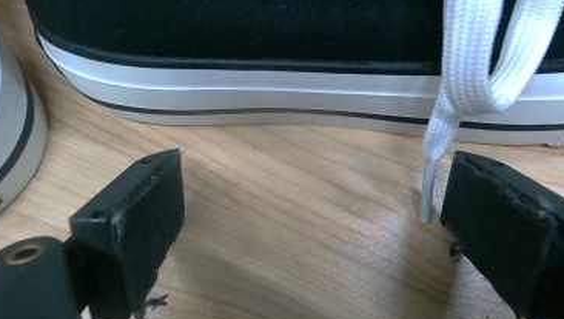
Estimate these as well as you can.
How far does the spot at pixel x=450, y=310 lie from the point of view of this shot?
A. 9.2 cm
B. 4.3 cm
A.
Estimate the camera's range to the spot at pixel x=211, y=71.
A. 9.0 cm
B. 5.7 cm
A.
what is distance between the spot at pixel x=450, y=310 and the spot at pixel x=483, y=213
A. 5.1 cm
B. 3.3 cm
B.
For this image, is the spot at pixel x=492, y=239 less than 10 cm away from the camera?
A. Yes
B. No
A.
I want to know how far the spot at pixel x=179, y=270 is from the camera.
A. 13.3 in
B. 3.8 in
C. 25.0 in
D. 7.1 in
B.
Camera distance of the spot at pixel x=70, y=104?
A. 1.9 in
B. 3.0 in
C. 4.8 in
C.
